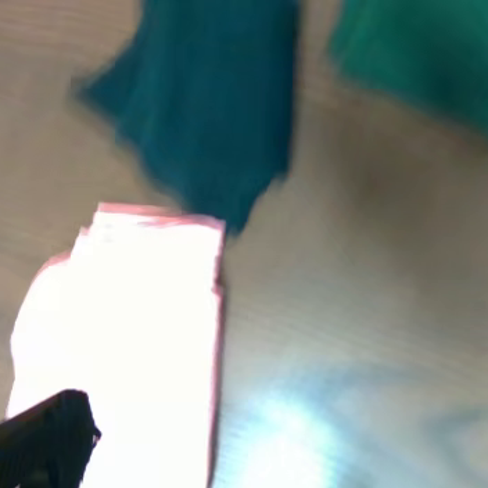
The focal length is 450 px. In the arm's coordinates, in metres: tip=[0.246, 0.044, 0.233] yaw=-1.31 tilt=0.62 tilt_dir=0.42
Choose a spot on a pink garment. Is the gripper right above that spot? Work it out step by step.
Pink garment: at (115, 334)
Where the gripper would land: (330, 348)
Gap right in the picture ≈ -0.161 m
Gap up in the picture ≈ 0.007 m
Picture right, in the arm's axes = (cos(yaw), sin(yaw)) = (cos(-1.31), sin(-1.31)) = (0.258, -0.966)
Picture up, in the arm's axes = (-sin(yaw), cos(yaw)) = (0.966, 0.258)
Move = gap right · picture right + gap up · picture up = -0.161 · (0.258, -0.966) + 0.007 · (0.966, 0.258) = (-0.035, 0.157) m
New position = tip + move = (0.246, 0.044) + (-0.035, 0.157) = (0.211, 0.201) m
Length of the move = √((-0.035)² + 0.157²) = 0.161 m
Lined up (within 0.02 m)? 0.161 ≥ 0.02, so no
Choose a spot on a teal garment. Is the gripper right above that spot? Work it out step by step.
Teal garment: at (456, 54)
Where the gripper would land: (330, 348)
Gap right in the picture ≈ 0.090 m
Gap up in the picture ≈ 0.206 m
Picture right, in the arm's axes = (cos(yaw), sin(yaw)) = (cos(-1.31), sin(-1.31)) = (0.258, -0.966)
Picture up, in the arm's axes = (-sin(yaw), cos(yaw)) = (0.966, 0.258)
Move = gap right · picture right + gap up · picture up = 0.090 · (0.258, -0.966) + 0.206 · (0.966, 0.258) = (0.222, -0.034) m
New position = tip + move = (0.246, 0.044) + (0.222, -0.034) = (0.468, 0.010) m
Length of the move = √(0.222² + (-0.034)²) = 0.225 m
Lined up (within 0.02 m)? 0.225 ≥ 0.02, so no
